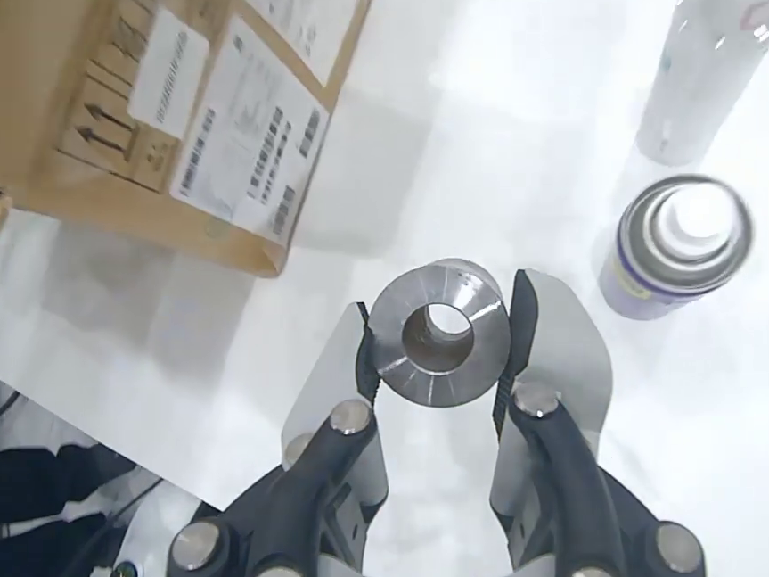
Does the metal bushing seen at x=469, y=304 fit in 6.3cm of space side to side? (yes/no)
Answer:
yes
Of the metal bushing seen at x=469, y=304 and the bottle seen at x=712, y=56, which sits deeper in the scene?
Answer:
It would be the bottle.
